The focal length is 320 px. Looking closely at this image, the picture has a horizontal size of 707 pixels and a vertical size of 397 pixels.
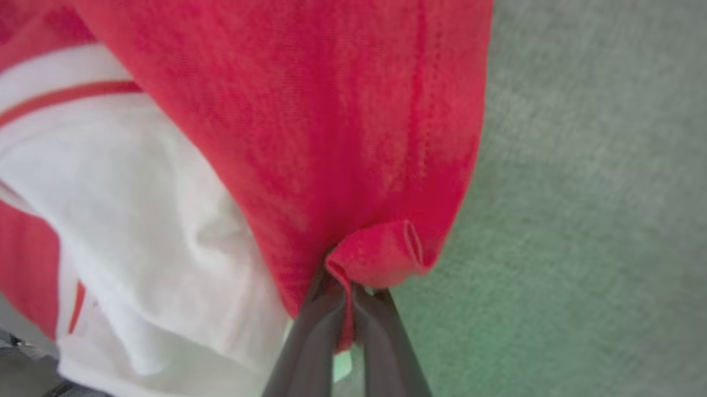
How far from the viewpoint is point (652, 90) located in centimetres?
8.7

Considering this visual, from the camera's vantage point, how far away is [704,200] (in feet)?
0.276

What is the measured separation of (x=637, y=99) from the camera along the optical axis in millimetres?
87

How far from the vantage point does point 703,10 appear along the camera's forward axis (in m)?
0.078

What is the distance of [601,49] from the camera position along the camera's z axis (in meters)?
0.085
